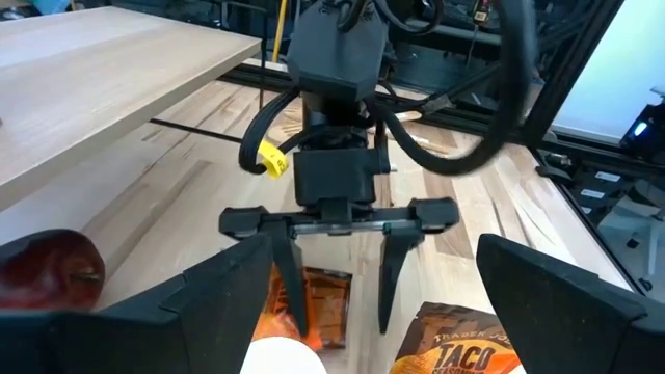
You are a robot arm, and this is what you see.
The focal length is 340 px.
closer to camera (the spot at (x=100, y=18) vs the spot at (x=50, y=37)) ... spot at (x=50, y=37)
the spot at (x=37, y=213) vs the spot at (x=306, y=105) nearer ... spot at (x=306, y=105)
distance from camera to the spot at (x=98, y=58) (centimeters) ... 27.0
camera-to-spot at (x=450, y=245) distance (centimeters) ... 38.6
